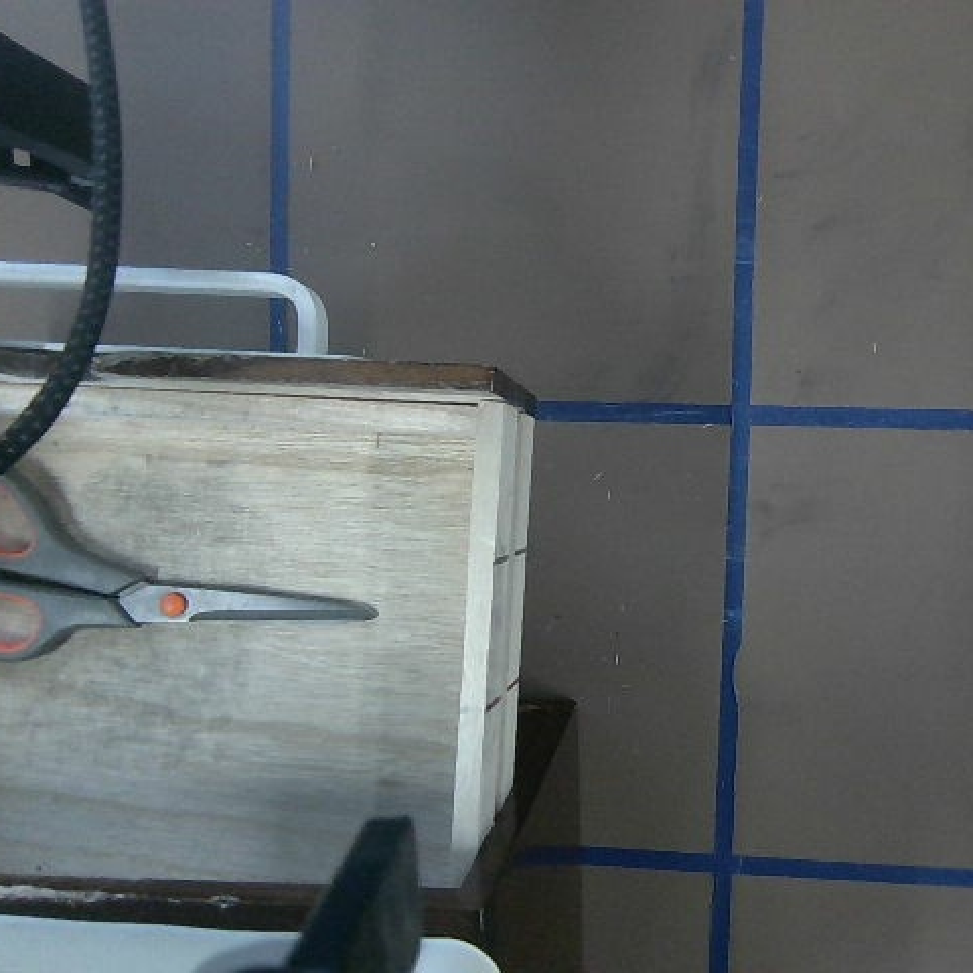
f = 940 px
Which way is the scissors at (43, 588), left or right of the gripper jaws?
The scissors at (43, 588)? left.
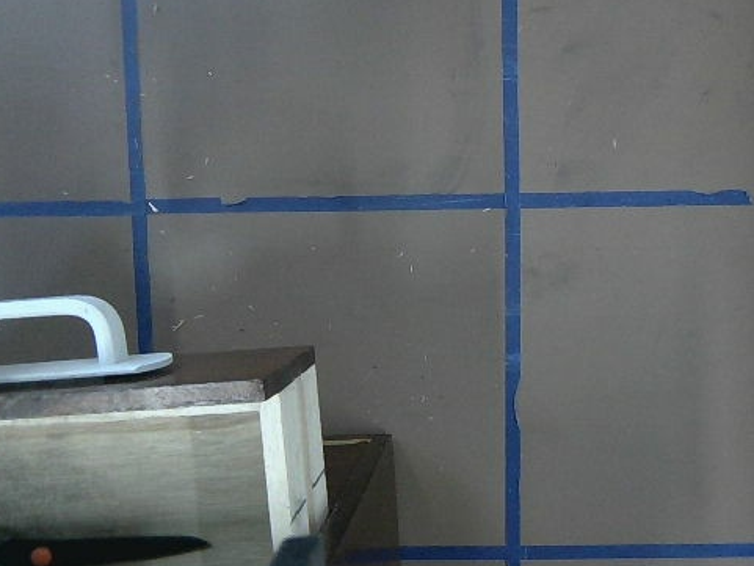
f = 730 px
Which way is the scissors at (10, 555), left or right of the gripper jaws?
The scissors at (10, 555)? left.
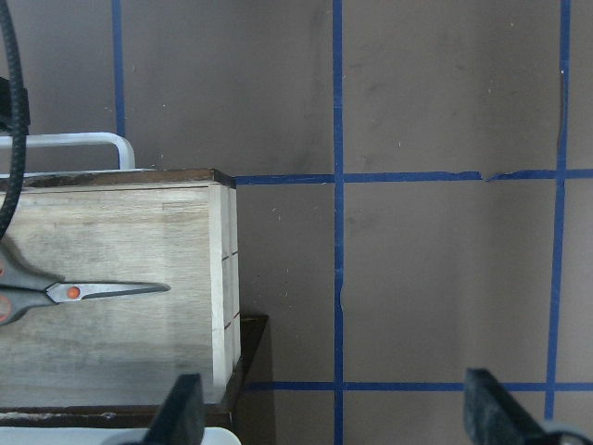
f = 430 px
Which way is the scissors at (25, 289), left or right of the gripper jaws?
The scissors at (25, 289)? left.
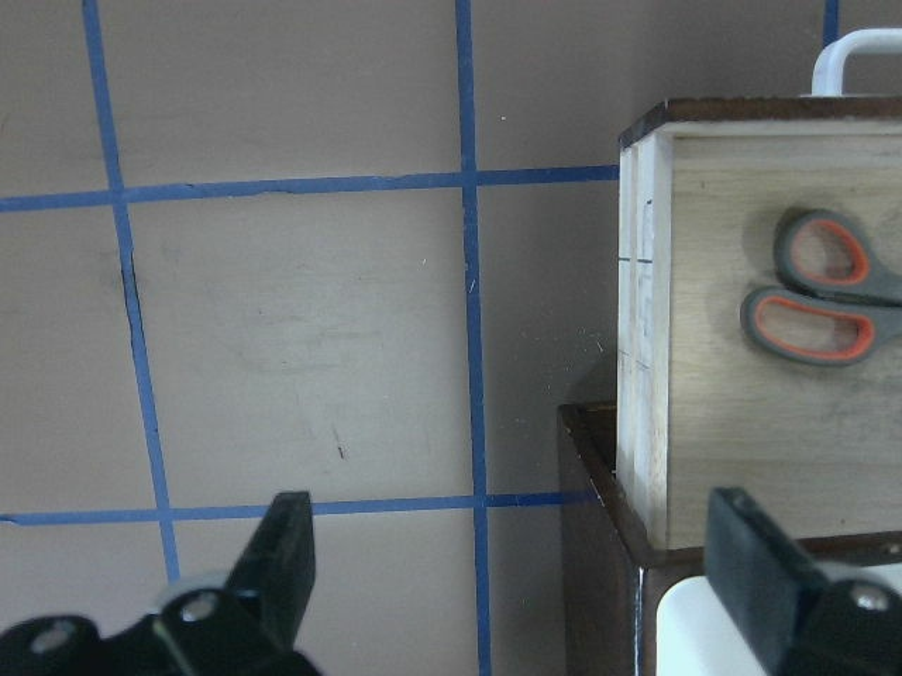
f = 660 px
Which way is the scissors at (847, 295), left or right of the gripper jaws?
The scissors at (847, 295)? right.
